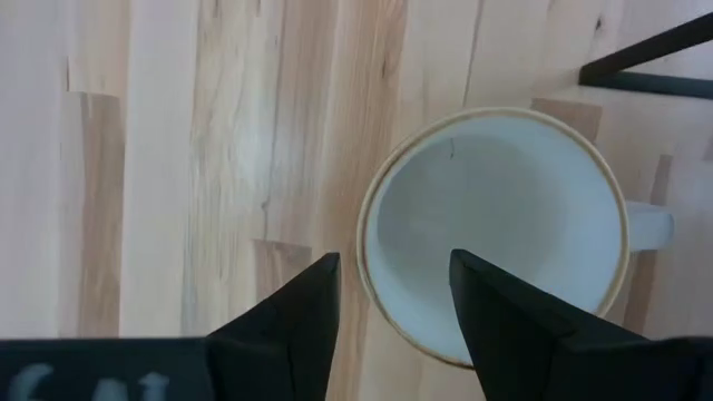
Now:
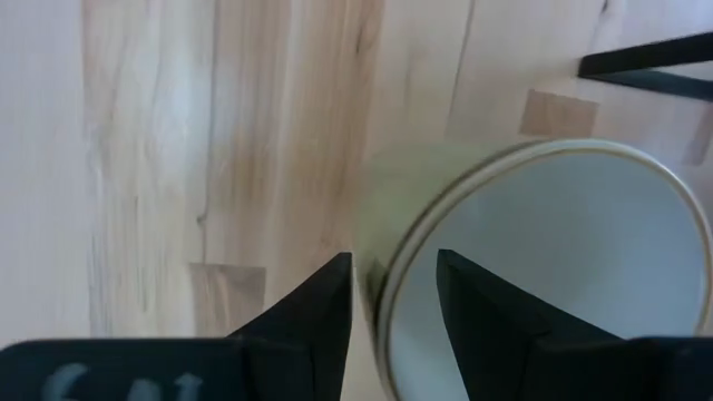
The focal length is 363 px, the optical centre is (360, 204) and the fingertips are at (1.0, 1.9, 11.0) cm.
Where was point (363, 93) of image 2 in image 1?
[388, 108]
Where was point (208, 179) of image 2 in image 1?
[271, 174]
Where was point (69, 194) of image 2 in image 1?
[176, 186]
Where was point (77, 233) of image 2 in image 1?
[179, 216]
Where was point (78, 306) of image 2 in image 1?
[175, 275]
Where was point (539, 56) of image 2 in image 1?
[540, 66]
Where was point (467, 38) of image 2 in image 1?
[473, 56]
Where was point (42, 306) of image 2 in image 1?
[153, 273]
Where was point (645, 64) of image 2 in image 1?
[629, 62]
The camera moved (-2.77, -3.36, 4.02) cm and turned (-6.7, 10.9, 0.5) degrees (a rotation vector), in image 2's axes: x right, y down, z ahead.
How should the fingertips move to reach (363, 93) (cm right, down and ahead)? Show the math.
Same point in image 1: (388, 108)
Lens distortion: small
Corrected for the turn = (388, 108) rotated by (6.7, -10.9, -0.5) degrees = (317, 60)
Parallax in x = 317 - 363 = -46 px
Pixels from centre = 317 - 360 = -43 px
Depth = (focal length * move right - pixels from centre * move ahead) / parallax = (363 * (-2.77) - (-43) * 4.02) / (-46) = (-1005.51 - (-172.86)) / (-46) = -832.65 / (-46) = 18.1 cm
Right of the camera = (x - centre x) * depth / focal length = (363 - 360) * 18.1 / 363 = 0.1 cm
Down from the camera = (y - centre y) * depth / focal length = (93 - 204) * 18.1 / 363 = -5.5 cm
Offset = (right, down, depth) - fingertips = (0.1, -5.5, 18.1) - (1.0, 1.9, 11.0) = (-0.9, -7.4, 7.1) cm
Between the fingers? no
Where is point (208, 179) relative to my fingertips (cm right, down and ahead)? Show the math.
Same point in image 1: (271, 174)
Lens distortion: small
Corrected for the turn = (271, 174) rotated by (6.7, -10.9, -0.5) degrees = (190, 128)
Parallax in y = 128 - 179 = -51 px
Pixels from centre = 128 - 204 = -76 px
Depth = (focal length * move down - pixels from centre * move ahead) / parallax = (363 * (-3.36) - (-76) * 4.02) / (-51) = (-1219.68 - (-305.52)) / (-51) = -914.16 / (-51) = 17.9 cm
Right of the camera = (x - centre x) * depth / focal length = (208 - 360) * 17.9 / 363 = -7.5 cm
Down from the camera = (y - centre y) * depth / focal length = (179 - 204) * 17.9 / 363 = -1.2 cm
Offset = (right, down, depth) - fingertips = (-7.5, -1.2, 17.9) - (1.0, 1.9, 11.0) = (-8.5, -3.1, 6.9) cm
Between the fingers? no
